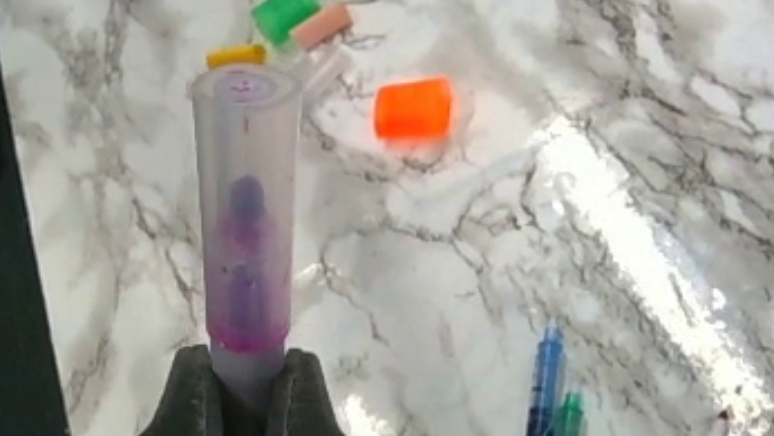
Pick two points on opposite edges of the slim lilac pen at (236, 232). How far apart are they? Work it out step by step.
Physical span ≈ 1.2 cm
Opposite edges: (202, 232), (294, 232)
Span in the image = 294 - 202 = 92 px
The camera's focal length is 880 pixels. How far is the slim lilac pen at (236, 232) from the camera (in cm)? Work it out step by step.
Depth = focal length × physical span / span in the image = 880 × 1.2 / 92 = 11.5 cm
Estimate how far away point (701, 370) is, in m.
0.301
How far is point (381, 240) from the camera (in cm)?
37.9
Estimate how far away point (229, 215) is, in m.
0.111
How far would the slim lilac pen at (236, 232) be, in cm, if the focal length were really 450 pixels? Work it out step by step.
Depth = focal length × physical span / span in the image = 450 × 1.2 / 92 = 5.9 cm
